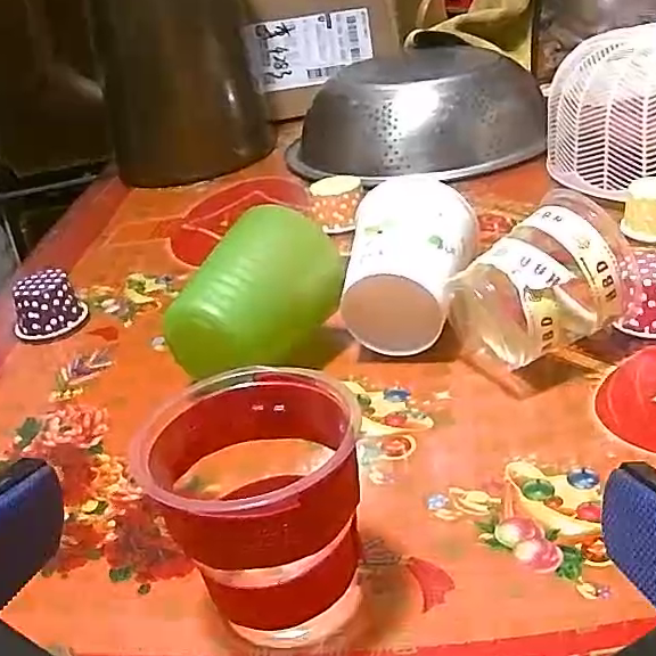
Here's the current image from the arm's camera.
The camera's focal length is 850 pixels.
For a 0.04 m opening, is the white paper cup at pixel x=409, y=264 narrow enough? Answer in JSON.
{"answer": false}

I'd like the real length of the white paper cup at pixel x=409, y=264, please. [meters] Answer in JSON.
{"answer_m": 0.095}

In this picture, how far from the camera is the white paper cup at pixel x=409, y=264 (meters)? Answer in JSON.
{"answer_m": 0.392}

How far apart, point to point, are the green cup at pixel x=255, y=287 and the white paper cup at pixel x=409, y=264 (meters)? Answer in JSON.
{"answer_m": 0.072}

